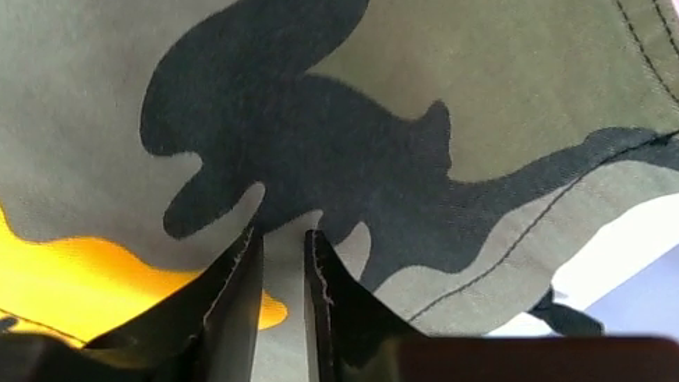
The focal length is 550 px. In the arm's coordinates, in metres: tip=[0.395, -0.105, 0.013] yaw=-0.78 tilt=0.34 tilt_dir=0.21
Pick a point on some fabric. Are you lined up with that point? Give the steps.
Fabric: at (134, 48)
Spot straight below the gripper: (278, 223)
Error right in the picture: about -0.031 m
Error up in the picture: about 0.052 m
Picture right, in the arm's axes = (cos(yaw), sin(yaw)) = (cos(-0.78), sin(-0.78)) = (0.711, -0.703)
Picture up, in the arm's axes = (-sin(yaw), cos(yaw)) = (0.703, 0.711)
Move = error right * picture right + error up * picture up = -0.031 * (0.711, -0.703) + 0.052 * (0.703, 0.711) = (0.015, 0.059) m
Goal = tip + move = (0.395, -0.105) + (0.015, 0.059) = (0.410, -0.046) m
Length of the move = sqrt(0.015^2 + 0.059^2) = 0.061 m
Lined up (within 0.02 m)? 0.061 >= 0.02, so no
